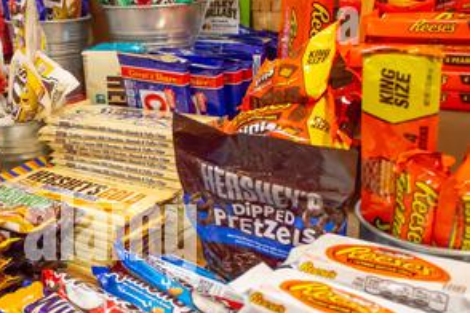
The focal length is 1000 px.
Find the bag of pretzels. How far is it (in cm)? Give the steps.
Pixel: (259, 194)
Opposite edges: (181, 181), (347, 206)
Apparent size = √((347 - 181)² + (206 - 181)²) = 168 px
Actual size ≈ 16.3 cm
Depth = focal length × actual size / apparent size = 1000 × 16.3 / 168 = 97.0 cm
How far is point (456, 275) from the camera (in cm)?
85.0
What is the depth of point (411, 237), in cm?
91.2
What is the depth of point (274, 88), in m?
1.05
